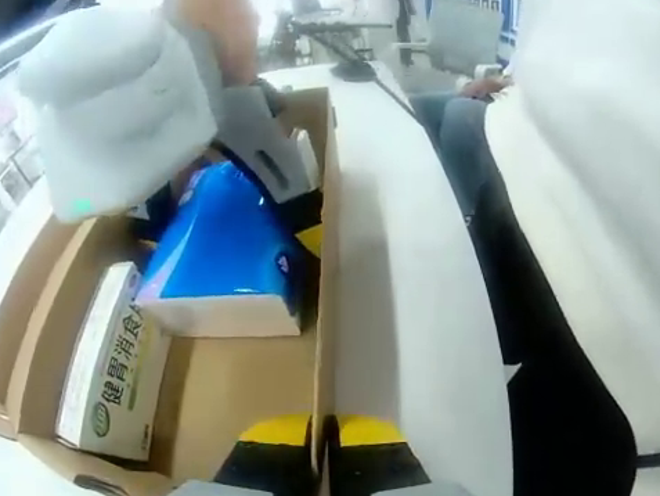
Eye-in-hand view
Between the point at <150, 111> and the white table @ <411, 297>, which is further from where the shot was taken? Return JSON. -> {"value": "white table @ <411, 297>"}
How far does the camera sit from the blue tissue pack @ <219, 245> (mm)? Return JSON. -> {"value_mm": 158}
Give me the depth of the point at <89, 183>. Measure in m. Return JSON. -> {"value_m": 0.063}
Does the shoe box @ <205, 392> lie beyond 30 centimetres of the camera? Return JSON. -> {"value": false}
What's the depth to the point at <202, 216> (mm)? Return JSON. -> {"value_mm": 175}
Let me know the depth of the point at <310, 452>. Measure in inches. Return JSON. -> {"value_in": 2.7}
